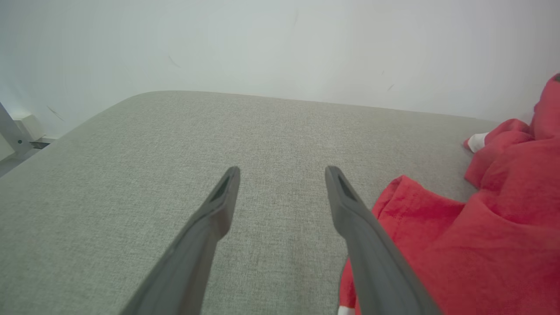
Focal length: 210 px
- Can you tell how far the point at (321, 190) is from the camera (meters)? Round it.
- Roughly 0.21m.
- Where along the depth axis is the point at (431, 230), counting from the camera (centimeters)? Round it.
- 18cm.
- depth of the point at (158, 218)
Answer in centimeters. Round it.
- I'd estimate 18cm.
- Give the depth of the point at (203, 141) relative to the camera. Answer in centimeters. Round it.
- Approximately 27cm.
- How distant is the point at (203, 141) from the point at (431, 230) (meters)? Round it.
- Looks like 0.26m.
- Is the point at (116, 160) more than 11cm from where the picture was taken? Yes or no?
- Yes
